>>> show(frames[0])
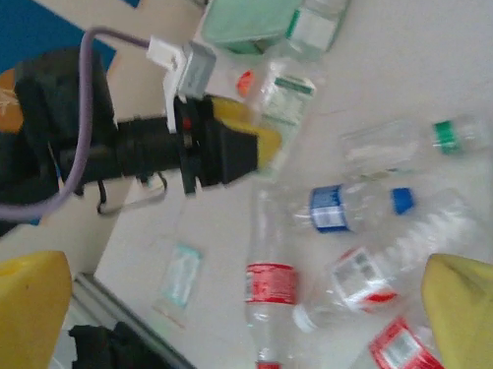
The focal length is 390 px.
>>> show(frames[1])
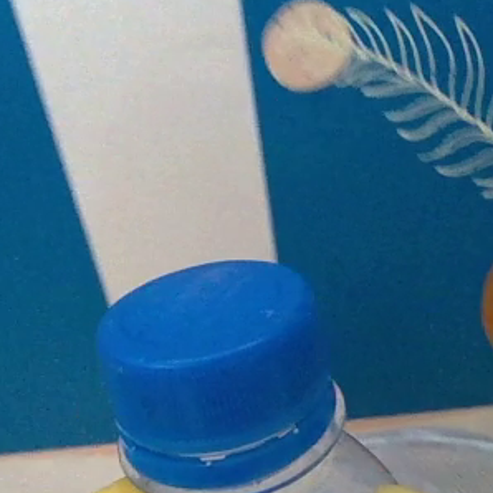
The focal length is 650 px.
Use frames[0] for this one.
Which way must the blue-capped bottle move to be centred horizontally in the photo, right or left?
left
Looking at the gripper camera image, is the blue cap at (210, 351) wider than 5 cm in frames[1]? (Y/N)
N
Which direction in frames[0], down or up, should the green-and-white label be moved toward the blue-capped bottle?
down
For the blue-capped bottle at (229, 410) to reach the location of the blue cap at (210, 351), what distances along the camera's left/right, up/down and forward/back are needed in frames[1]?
0.2 cm to the left, then 0.7 cm up, then 0.1 cm back
